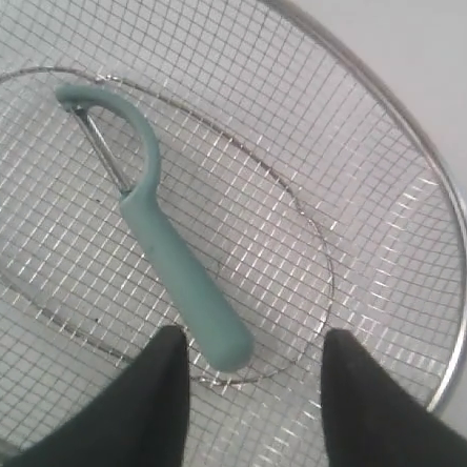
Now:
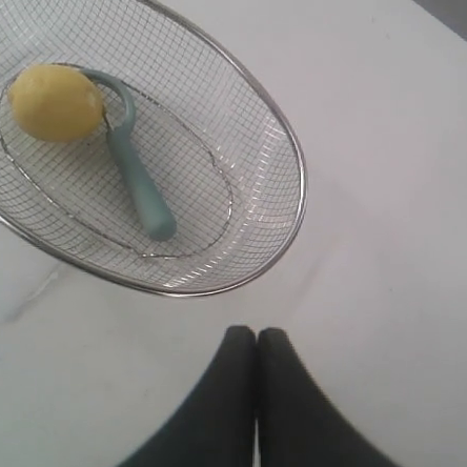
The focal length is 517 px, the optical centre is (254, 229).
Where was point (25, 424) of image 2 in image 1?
out of view
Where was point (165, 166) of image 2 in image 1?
[219, 226]
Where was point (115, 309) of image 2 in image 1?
out of view
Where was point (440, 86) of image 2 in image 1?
out of view
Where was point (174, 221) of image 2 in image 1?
[242, 344]
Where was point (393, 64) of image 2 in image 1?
out of view
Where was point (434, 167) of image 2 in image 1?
out of view
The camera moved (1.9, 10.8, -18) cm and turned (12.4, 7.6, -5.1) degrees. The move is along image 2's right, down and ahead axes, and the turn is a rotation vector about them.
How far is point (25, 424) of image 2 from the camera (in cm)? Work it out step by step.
Match in image 1: out of view, so can't triangulate
Depth: about 34.8 cm
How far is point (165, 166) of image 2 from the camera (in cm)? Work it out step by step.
Match in image 1: (219, 226)
Lens distortion: small
Corrected for the turn = (219, 226) rotated by (-12.4, -7.6, 5.1) degrees = (143, 334)
Parallax in y = 334 - 166 = 168 px
Pixels from centre = 334 - 229 = 105 px
Depth = (focal length * move down - pixels from centre * move ahead) / parallax = (517 * 10.8 - 105 * (-18)) / 168 = (5583.6 - (-1890)) / 168 = 7473.6 / 168 = 44.5 cm
